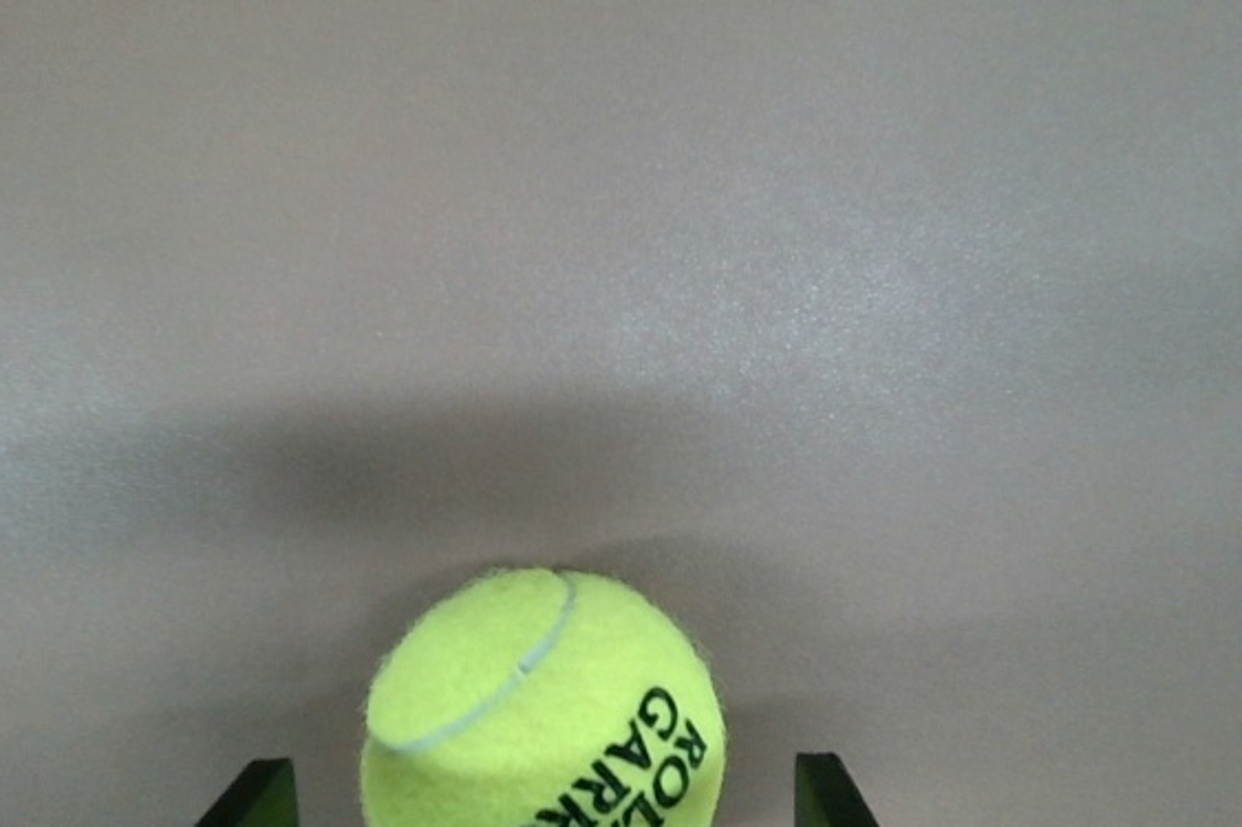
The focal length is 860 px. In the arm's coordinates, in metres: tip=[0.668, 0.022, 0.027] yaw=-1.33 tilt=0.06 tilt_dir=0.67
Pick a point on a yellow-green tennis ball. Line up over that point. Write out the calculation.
Yellow-green tennis ball: pixel (543, 757)
Going straight down, the gripper lands at: (546, 772)
Error right in the picture ≈ 0.002 m
Error up in the picture ≈ 0.016 m
Picture right, in the arm's axes = (cos(yaw), sin(yaw)) = (cos(-1.33), sin(-1.33)) = (0.238, -0.971)
Picture up, in the arm's axes = (-sin(yaw), cos(yaw)) = (0.971, 0.238)
Move = error right × picture right + error up × picture up = 0.002 × (0.238, -0.971) + 0.016 × (0.971, 0.238) = (0.016, 0.002) m
New position = tip + move = (0.668, 0.022) + (0.016, 0.002) = (0.684, 0.024) m
Length of the move = √(0.016² + 0.002²) = 0.016 m
Already lined up (within 0.02 m)? 0.016 < 0.02, so yes
